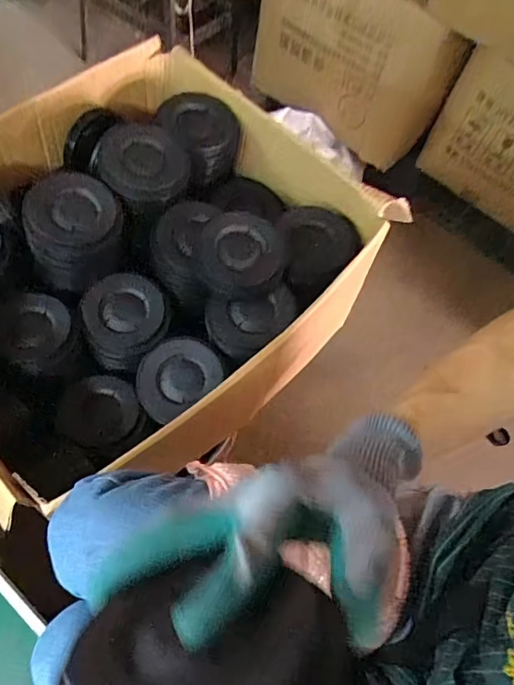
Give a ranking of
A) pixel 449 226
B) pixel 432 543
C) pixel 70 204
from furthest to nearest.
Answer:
1. pixel 449 226
2. pixel 70 204
3. pixel 432 543

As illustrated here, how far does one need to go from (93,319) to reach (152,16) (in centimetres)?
187.8

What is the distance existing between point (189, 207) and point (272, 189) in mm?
222

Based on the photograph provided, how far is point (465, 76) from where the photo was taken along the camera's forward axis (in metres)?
1.491

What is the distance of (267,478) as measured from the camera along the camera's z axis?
248mm

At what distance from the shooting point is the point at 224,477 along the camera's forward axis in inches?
16.02

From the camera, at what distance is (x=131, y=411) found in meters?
0.666

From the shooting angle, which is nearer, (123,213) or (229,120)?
(123,213)

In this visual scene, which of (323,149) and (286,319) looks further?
(323,149)

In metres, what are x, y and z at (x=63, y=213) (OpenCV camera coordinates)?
(-0.256, -0.156, 0.650)

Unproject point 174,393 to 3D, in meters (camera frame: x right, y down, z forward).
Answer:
(-0.116, 0.077, 0.647)

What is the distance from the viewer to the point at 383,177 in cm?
172.9

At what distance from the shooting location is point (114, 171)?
2.321 ft

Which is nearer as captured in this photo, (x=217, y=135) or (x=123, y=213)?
(x=123, y=213)

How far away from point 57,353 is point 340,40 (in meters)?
1.404

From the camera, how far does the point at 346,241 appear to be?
74.0cm

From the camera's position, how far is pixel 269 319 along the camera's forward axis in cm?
68.9

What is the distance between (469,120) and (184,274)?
47.68 inches

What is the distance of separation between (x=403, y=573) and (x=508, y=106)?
1408mm

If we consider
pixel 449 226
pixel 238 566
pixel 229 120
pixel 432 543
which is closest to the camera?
pixel 238 566

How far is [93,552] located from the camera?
334 mm

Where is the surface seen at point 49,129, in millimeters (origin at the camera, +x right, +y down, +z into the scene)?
(-330, -315, 804)

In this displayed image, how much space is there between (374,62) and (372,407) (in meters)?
0.992
